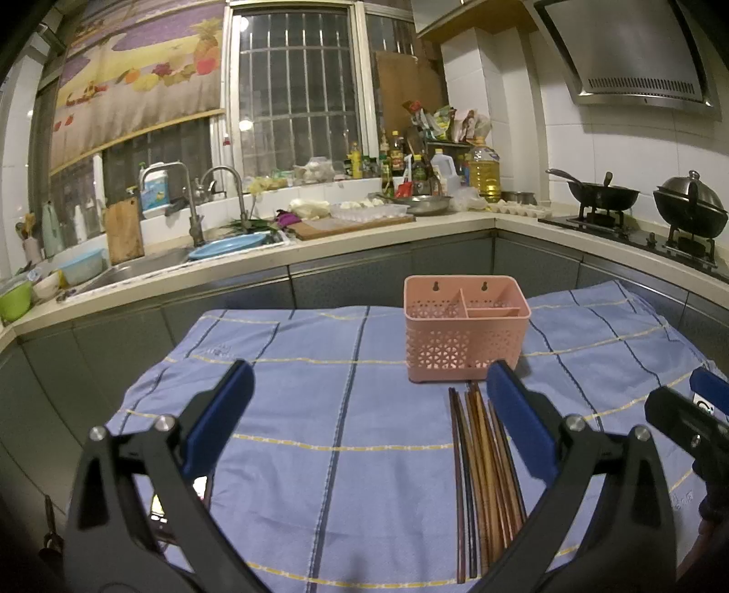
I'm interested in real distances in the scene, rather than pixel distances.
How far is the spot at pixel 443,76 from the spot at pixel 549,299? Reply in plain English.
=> Around 59.5 inches.
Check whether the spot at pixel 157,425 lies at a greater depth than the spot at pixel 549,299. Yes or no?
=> no
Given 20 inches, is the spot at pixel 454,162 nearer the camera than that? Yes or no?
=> no
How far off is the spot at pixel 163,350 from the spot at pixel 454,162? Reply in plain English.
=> It's about 54.0 inches.
